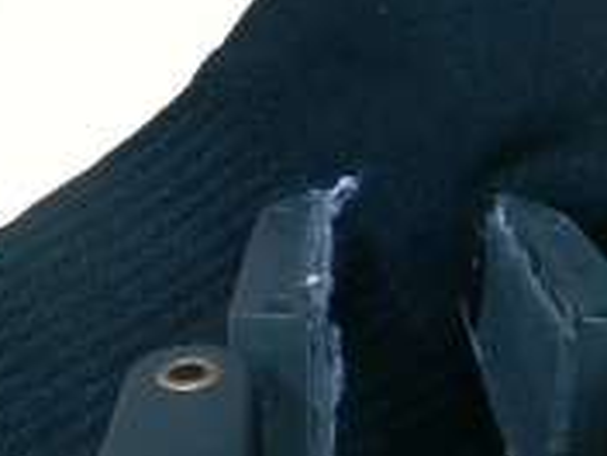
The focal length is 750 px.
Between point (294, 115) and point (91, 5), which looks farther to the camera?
point (91, 5)

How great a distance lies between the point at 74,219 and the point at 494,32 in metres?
0.065

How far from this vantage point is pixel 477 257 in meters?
0.097

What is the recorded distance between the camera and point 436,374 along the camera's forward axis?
0.314 ft

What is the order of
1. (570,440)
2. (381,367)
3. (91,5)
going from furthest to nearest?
(91,5) → (381,367) → (570,440)

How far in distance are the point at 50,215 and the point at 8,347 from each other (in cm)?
1.9

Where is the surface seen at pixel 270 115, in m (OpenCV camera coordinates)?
(-0.005, -0.017, 0.113)

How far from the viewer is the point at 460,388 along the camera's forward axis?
9.5 centimetres

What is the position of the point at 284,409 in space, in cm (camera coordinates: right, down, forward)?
(-0.2, 1.7, 7.2)

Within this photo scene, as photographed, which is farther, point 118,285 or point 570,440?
point 118,285

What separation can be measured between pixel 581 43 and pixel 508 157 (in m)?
0.019

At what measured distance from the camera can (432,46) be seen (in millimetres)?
109

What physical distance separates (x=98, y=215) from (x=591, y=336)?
0.225 ft

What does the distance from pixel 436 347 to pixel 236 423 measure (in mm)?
42

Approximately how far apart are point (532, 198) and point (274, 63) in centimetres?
4.4

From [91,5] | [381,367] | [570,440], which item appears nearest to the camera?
[570,440]

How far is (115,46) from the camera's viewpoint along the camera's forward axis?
5.55 inches

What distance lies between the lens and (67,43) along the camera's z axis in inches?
5.59

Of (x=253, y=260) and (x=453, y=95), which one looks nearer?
(x=253, y=260)

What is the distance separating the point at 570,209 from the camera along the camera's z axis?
3.80 inches

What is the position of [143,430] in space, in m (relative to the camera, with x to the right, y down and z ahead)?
(-0.013, 0.016, 0.061)

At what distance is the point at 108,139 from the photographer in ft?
0.416

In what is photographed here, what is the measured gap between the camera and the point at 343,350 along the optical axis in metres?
0.097
